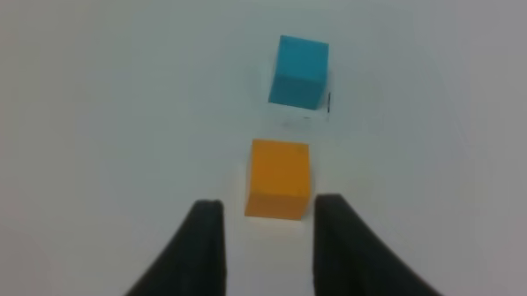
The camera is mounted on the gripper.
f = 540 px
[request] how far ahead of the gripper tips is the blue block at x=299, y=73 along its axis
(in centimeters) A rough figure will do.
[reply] Approx. 28 centimeters
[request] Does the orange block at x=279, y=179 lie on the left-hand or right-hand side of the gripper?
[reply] Right
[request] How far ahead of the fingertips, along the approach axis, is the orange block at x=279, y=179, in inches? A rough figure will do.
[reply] Approx. 8 inches
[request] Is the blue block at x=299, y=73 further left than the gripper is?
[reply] No
